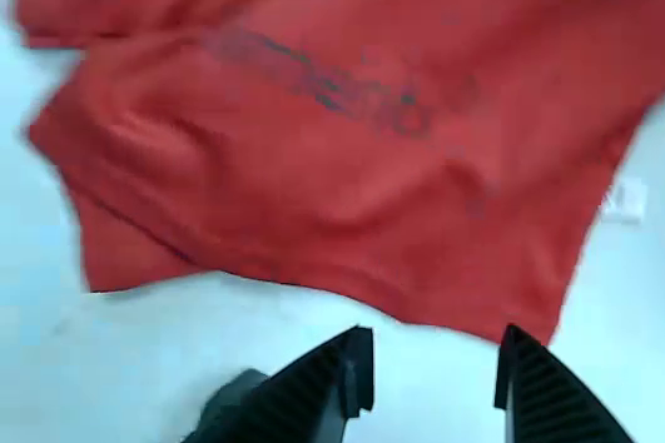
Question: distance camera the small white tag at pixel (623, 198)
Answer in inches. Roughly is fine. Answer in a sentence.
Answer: From where the picture was taken, the small white tag at pixel (623, 198) is about 8 in away.

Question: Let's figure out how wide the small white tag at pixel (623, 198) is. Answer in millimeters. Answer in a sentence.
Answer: The estimated width of the small white tag at pixel (623, 198) is 15 mm.

